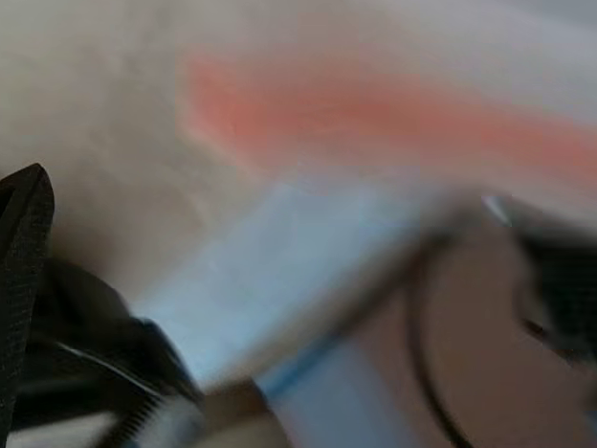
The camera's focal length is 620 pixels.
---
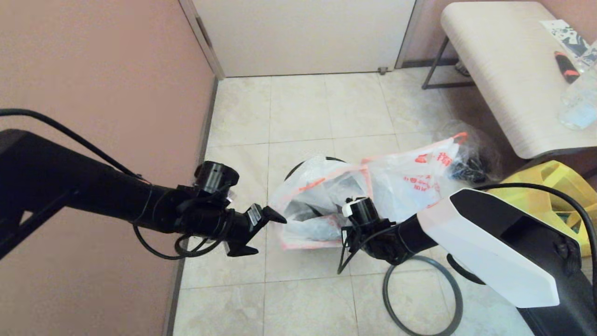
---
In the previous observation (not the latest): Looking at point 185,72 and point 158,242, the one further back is point 158,242.
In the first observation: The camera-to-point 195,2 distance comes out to 50 cm.
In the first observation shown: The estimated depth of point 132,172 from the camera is 65 cm.
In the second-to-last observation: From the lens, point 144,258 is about 79 cm away.
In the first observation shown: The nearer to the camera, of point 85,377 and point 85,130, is point 85,377.
